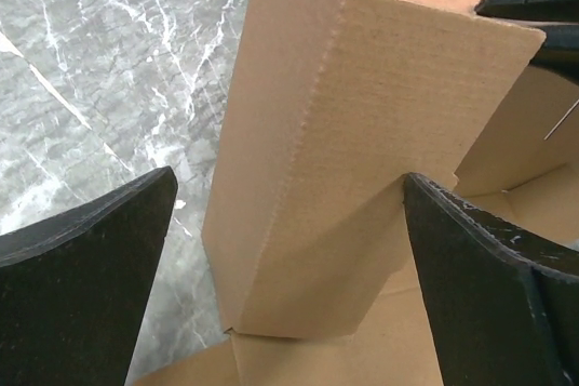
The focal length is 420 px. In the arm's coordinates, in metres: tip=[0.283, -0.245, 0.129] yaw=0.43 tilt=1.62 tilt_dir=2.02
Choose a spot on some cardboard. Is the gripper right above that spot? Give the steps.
Cardboard: pixel (372, 77)
Spot straight below the gripper: (287, 181)
Error right in the image ≈ 0.009 m
Error up in the image ≈ 0.006 m
Image right, in the arm's axes = (cos(yaw), sin(yaw)) = (cos(0.43), sin(0.43)) = (0.909, 0.417)
Image up, in the arm's axes = (-sin(yaw), cos(yaw)) = (-0.417, 0.909)
Move = error right × image right + error up × image up = 0.009 × (0.909, 0.417) + 0.006 × (-0.417, 0.909) = (0.006, 0.009) m
Target = tip + move = (0.283, -0.245) + (0.006, 0.009) = (0.289, -0.236) m
Distance to move = √(0.006² + 0.009²) = 0.011 m
Lined up (within 0.02 m)? 0.011 < 0.02, so yes
